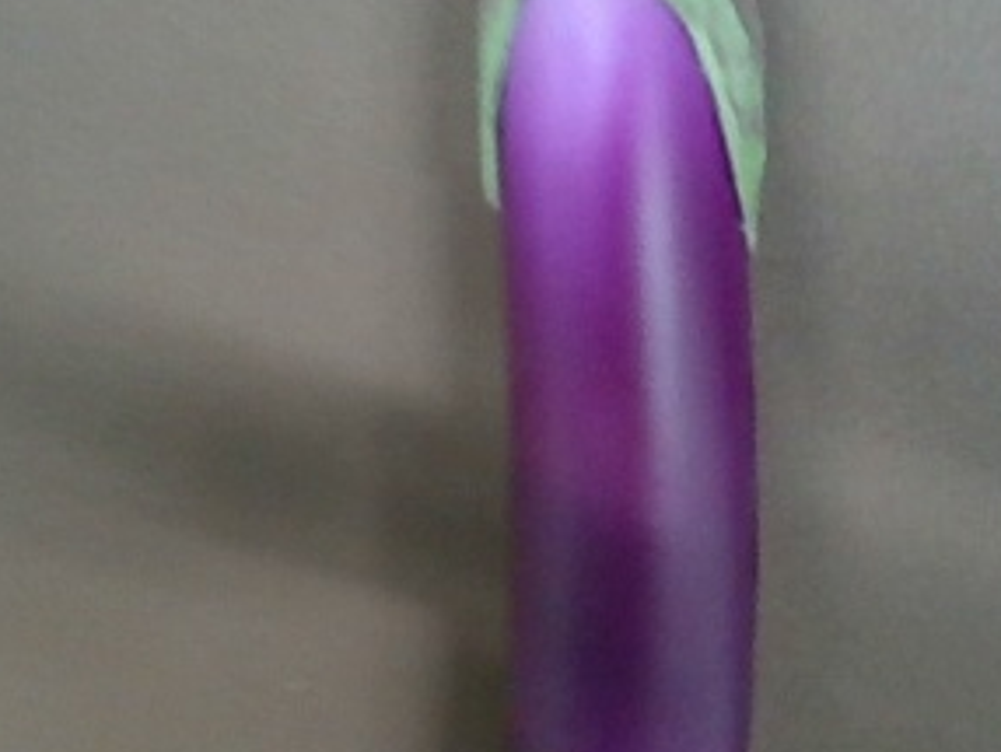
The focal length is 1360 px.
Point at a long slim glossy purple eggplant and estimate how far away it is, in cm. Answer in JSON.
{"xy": [614, 166], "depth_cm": 17.3}
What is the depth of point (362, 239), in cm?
21.7
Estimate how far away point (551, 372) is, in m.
0.186
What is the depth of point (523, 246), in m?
0.183
